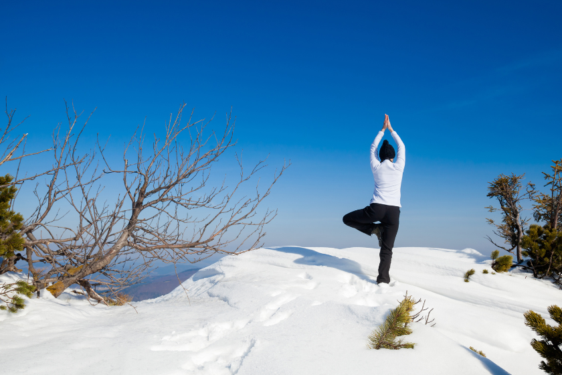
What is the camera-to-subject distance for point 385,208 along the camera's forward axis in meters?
4.59

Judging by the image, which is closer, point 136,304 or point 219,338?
point 219,338

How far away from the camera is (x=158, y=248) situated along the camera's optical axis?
4645 millimetres

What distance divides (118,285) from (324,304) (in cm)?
325

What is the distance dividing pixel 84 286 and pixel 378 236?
476 cm

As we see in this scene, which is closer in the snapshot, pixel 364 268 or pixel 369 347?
pixel 369 347

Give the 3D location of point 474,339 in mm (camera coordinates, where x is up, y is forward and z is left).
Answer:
(-1667, 3311, -2114)

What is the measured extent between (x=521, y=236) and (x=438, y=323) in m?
5.07

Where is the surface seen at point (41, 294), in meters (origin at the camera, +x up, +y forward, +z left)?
(-1.53, 4.33, 3.44)

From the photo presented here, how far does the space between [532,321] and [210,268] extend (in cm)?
521

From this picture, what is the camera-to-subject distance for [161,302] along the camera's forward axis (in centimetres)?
480

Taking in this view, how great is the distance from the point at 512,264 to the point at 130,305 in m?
7.48

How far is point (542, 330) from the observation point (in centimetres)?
209

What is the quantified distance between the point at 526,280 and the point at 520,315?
213 cm

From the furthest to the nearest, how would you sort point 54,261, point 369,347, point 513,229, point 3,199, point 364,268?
point 513,229
point 364,268
point 54,261
point 3,199
point 369,347

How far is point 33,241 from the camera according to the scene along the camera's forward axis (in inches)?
172

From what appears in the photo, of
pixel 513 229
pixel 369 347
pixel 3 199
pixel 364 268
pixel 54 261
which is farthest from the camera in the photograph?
pixel 513 229

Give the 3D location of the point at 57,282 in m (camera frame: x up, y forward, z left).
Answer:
(-1.46, 4.62, 3.42)

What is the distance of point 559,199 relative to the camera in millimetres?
6918

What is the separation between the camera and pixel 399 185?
4.68m

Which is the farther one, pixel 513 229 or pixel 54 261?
pixel 513 229

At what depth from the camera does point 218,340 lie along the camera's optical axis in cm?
299

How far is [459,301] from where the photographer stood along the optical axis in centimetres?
457
